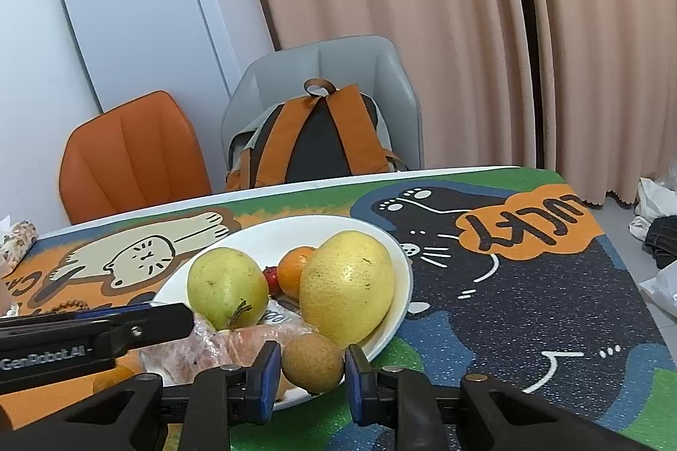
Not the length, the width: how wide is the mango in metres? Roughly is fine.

around 0.06 metres

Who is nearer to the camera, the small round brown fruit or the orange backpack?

the small round brown fruit

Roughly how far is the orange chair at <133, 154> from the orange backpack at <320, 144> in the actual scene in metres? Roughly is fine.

around 0.68 metres

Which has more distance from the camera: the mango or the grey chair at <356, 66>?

the grey chair

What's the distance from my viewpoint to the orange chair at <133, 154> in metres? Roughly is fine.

around 1.07 metres

